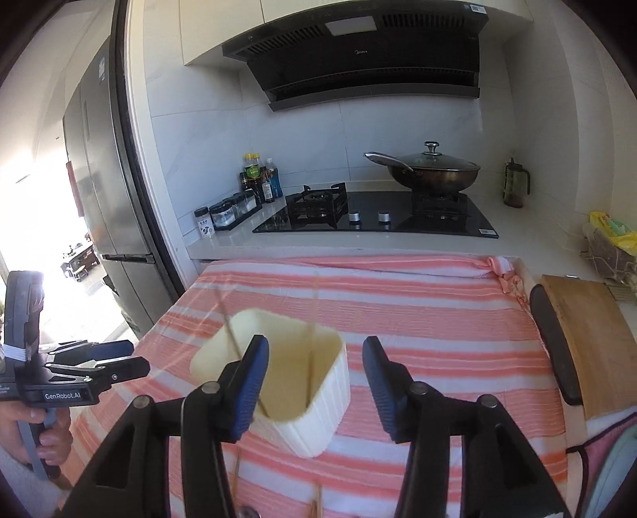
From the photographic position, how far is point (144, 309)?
3.880ft

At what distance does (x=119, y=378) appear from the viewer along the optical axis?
0.141 m

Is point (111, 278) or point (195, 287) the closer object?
point (195, 287)

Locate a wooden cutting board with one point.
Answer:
(589, 343)

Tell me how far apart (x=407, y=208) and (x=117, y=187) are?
1.101m

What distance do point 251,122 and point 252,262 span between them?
81.9 centimetres

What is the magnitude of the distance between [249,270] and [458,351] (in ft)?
1.788

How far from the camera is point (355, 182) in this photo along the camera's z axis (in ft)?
3.436

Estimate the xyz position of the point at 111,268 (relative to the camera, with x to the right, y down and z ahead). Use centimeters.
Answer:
(-127.4, -4.4, 114.6)

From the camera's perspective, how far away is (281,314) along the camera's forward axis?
495 millimetres

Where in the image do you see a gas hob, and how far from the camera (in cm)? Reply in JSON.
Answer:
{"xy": [378, 215], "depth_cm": 66.9}

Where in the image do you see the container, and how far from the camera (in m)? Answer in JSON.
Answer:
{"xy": [303, 383], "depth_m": 0.297}

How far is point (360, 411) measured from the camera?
0.958ft

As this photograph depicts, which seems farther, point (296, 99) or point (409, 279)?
point (296, 99)

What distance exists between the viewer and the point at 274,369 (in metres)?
0.315

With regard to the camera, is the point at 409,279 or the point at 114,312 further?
the point at 114,312

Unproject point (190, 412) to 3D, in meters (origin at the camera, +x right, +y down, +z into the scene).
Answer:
(-0.039, 0.043, 0.061)

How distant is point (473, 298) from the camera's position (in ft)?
1.408

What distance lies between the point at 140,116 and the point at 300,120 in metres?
0.696

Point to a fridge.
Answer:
[104,191]

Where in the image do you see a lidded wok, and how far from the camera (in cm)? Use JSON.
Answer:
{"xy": [434, 167], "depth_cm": 55.9}

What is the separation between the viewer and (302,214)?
83.2 cm
